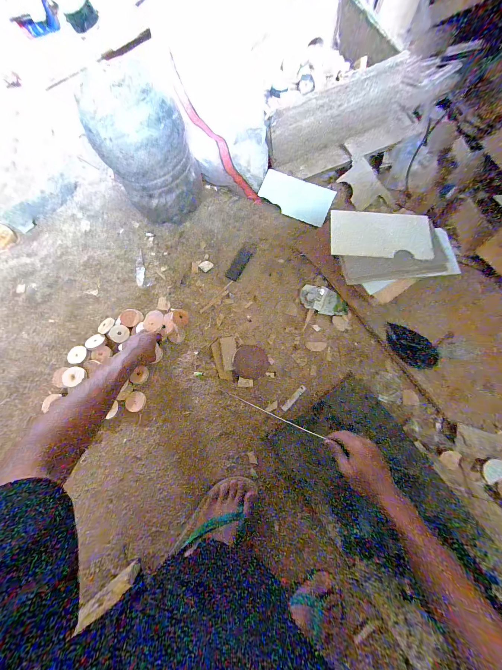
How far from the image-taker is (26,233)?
2.614 ft

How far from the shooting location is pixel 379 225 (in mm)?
644

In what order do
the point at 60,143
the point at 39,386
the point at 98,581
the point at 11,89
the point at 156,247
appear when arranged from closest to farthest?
the point at 98,581 → the point at 39,386 → the point at 156,247 → the point at 60,143 → the point at 11,89

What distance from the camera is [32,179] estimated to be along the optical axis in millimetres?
863

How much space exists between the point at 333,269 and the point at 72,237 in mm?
885

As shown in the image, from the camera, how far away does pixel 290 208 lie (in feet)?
2.498

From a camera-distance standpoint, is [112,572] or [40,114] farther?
[40,114]

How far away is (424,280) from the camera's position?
54.8 centimetres

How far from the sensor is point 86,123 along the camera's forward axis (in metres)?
0.527

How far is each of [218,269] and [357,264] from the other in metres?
0.414

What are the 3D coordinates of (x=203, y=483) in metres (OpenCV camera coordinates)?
(-0.113, 0.349, 0.535)

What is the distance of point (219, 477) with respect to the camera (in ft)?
1.770

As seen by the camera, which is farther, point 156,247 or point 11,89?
point 11,89

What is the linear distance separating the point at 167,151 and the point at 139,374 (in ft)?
1.921

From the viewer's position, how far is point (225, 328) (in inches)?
26.13

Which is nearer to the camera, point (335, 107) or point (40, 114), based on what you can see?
point (335, 107)

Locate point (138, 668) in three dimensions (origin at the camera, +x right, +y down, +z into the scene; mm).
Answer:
(-177, 525, 357)

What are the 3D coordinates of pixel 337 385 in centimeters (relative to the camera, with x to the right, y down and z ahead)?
(23.2, 13.6, 61.0)

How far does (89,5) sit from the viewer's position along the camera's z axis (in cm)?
79.4

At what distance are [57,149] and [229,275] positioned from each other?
91.0cm

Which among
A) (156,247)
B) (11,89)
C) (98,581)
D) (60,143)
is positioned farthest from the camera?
(11,89)

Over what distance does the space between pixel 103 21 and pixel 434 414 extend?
168.2 cm

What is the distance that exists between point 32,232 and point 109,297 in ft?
1.367
